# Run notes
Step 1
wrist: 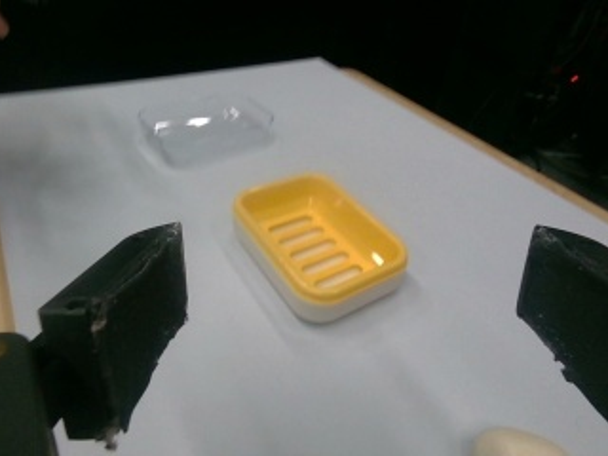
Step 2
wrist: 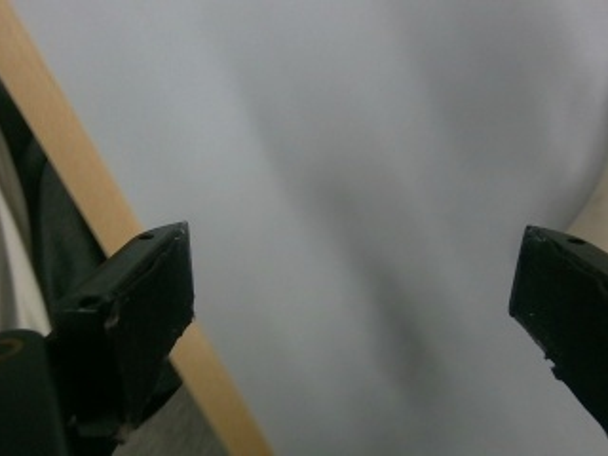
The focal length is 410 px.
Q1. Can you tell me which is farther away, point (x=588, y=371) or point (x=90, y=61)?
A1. point (x=90, y=61)

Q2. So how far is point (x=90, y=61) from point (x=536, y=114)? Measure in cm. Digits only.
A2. 18

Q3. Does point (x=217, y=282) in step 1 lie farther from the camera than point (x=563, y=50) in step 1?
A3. No

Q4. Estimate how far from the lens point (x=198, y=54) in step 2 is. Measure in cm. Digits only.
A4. 17

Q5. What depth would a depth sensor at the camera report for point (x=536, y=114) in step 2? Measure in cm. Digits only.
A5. 16

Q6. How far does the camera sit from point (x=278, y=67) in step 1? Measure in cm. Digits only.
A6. 68

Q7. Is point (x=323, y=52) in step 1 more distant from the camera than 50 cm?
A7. Yes

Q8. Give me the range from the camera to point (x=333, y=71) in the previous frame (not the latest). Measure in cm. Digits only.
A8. 69

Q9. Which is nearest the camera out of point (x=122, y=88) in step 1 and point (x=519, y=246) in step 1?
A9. point (x=519, y=246) in step 1

